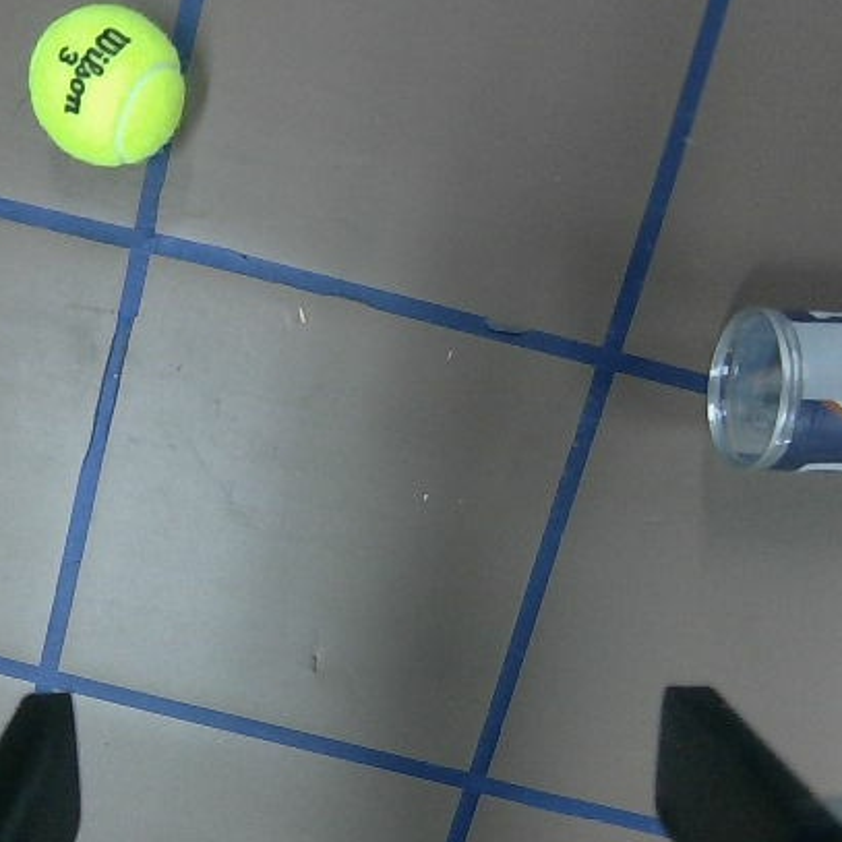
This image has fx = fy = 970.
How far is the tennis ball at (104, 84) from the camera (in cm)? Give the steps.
True size ≈ 6.5 cm
Edges: (29, 84), (183, 84)
Apparent size = 183 − 29 = 154 px
Depth = focal length × true size / apparent size = 970 × 6.5 / 154 = 40.9 cm
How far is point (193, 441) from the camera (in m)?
0.488
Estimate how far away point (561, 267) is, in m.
0.470
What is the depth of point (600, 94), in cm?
45.4
